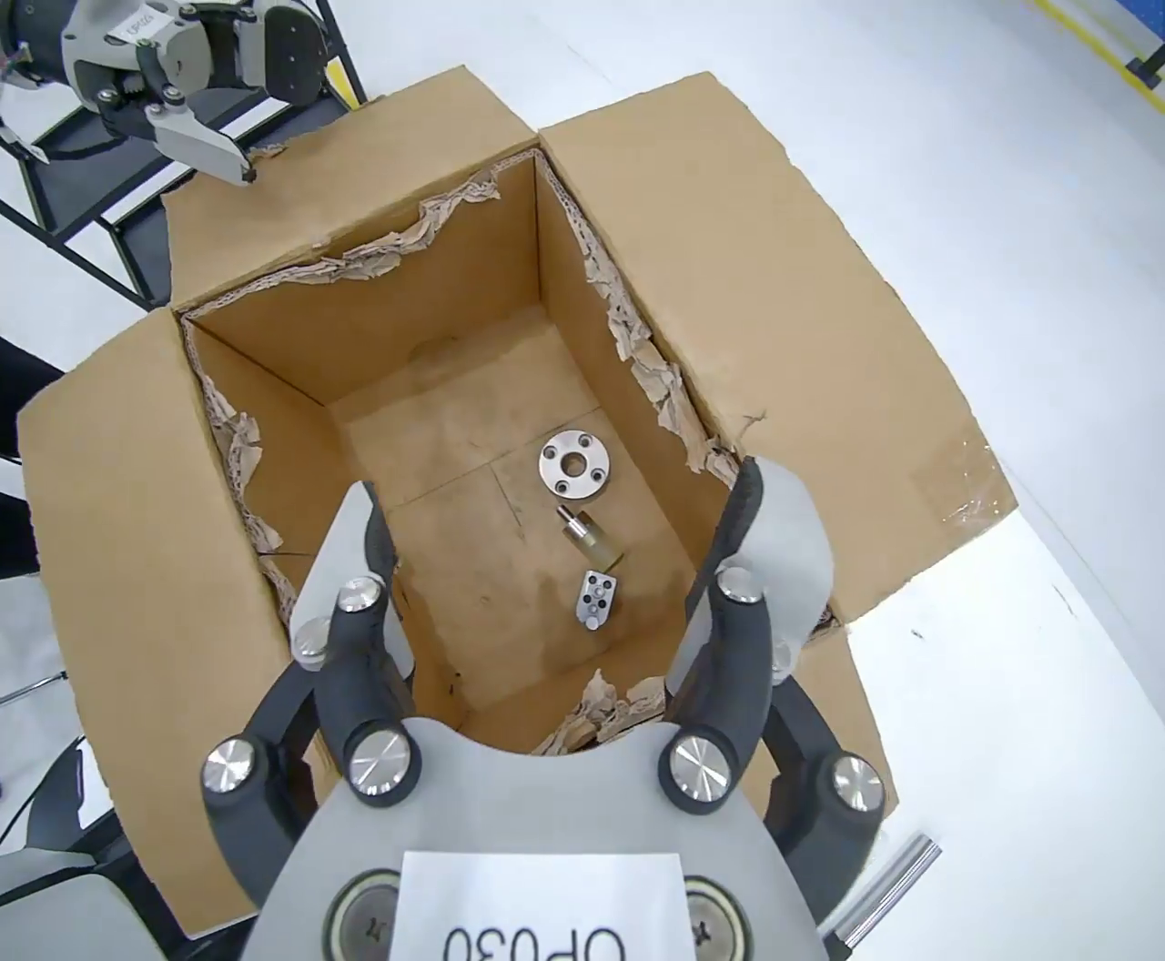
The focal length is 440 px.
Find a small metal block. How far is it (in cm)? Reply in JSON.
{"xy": [598, 601], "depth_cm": 33.1}
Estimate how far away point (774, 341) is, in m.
0.217
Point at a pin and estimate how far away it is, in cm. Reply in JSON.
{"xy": [587, 536], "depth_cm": 34.3}
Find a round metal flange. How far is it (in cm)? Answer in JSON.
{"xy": [573, 463], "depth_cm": 36.1}
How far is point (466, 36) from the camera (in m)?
1.344
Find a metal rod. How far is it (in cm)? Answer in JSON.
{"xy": [889, 886], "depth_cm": 30.0}
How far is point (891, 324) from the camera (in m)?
0.216
